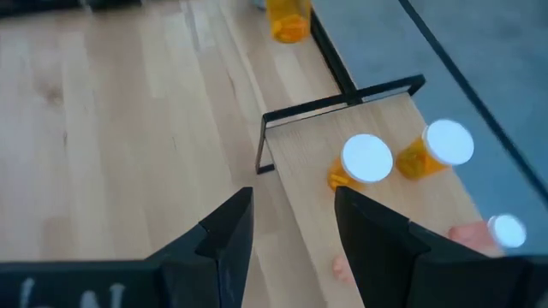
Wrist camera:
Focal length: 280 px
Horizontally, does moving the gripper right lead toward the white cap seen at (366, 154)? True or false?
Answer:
True.
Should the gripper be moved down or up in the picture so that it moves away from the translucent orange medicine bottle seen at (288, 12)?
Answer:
Down.
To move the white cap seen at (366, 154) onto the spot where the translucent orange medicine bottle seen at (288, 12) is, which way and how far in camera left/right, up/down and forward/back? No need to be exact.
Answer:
Left: 7 cm, then up: 13 cm, then forward: 0 cm.
